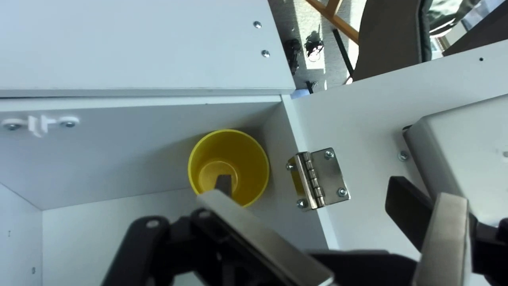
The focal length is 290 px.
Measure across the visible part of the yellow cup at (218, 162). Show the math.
Physical size ≈ 7.6 cm
Opposite edges: (190, 155), (268, 176)
Size in the image = √((268 − 190)² + (176 − 155)²) = 81 px
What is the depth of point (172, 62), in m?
0.212
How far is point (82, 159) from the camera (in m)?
0.266
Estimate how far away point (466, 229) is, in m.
0.098
